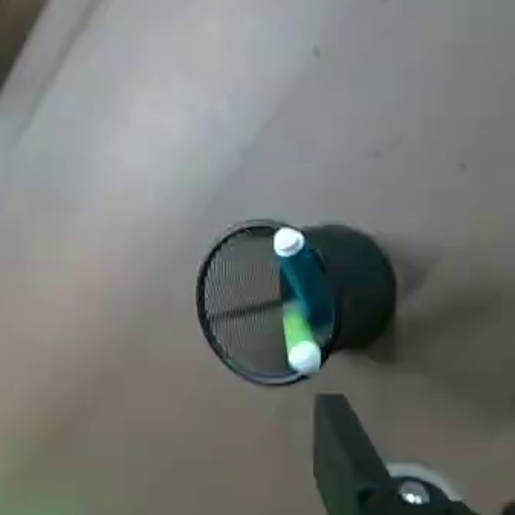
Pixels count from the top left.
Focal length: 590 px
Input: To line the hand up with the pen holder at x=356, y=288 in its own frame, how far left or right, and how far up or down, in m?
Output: 0.111 right / 0.021 down
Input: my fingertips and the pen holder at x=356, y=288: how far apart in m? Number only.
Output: 0.210
